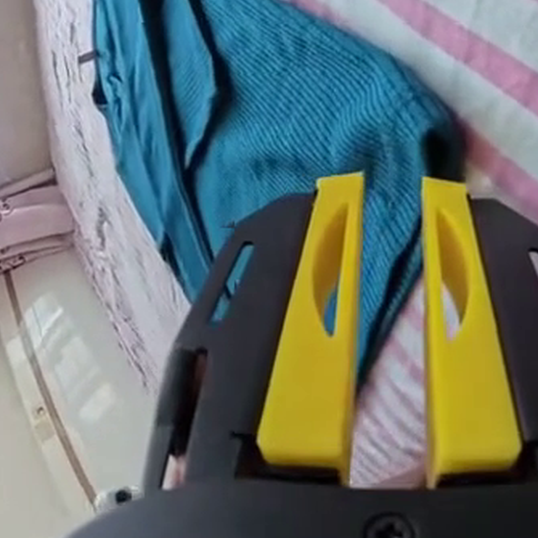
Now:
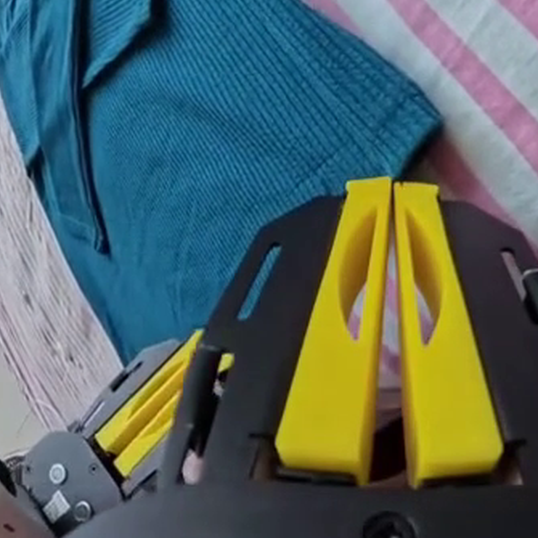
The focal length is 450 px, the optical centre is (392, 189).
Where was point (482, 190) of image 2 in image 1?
[528, 179]
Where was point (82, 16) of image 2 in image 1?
[171, 106]
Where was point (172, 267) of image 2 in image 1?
hidden
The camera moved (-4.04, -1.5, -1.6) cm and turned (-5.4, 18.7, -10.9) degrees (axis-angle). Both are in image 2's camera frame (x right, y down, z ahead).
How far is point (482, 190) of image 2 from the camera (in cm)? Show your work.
Match in image 1: (528, 179)
Lens distortion: small
Corrected for the turn = (528, 179) rotated by (5.4, -18.7, 10.9) degrees = (382, 149)
Shift in x = 382 - 482 = -100 px
Pixels from centre = 382 - 392 = -10 px
Depth = (focal length * move right - pixels from centre * move ahead) / shift = (450 * (-4.04) - (-10) * (-1.6)) / (-100) = (-1818 - 16) / (-100) = -1834 / (-100) = 18.3 cm
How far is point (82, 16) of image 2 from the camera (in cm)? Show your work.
Match in image 1: (171, 106)
Lens distortion: too large to triangulate
Depth ≈ 33.5 cm
